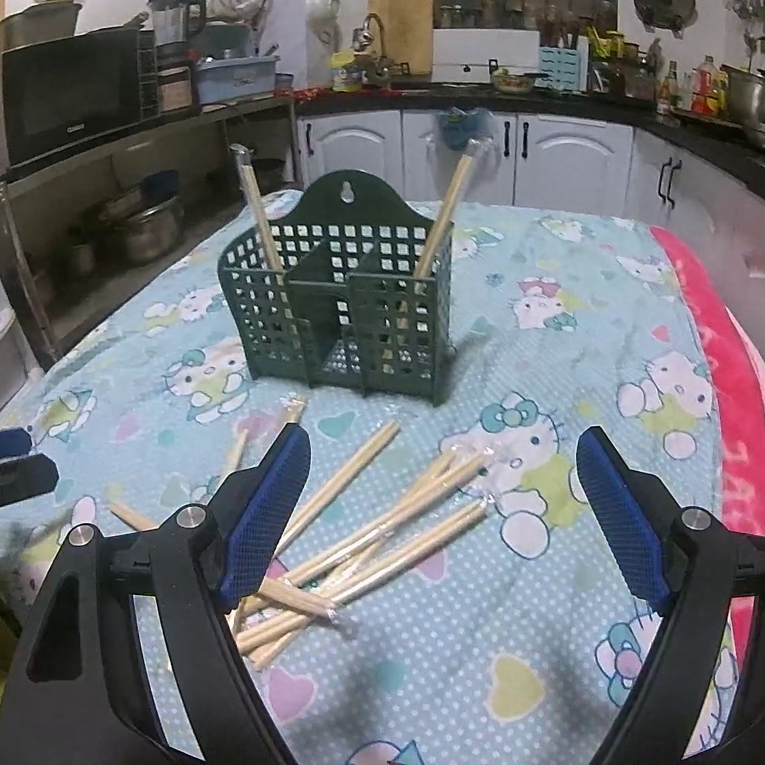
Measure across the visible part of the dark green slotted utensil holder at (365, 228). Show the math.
Physical size ≈ 17.6 cm
Edge pixels: (324, 384), (352, 171)
Apparent size = √((352 - 324)² + (384 - 171)²) = 215 px
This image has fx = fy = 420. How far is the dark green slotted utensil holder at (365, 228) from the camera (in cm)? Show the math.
Depth = focal length · physical size / apparent size = 420 · 17.6 / 215 = 34.4 cm
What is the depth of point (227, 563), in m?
0.06
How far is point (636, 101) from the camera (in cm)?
147.0
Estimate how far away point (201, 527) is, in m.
0.07
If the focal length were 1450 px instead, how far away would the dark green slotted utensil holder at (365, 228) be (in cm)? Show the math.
Depth = focal length · physical size / apparent size = 1450 · 17.6 / 215 = 118.7 cm
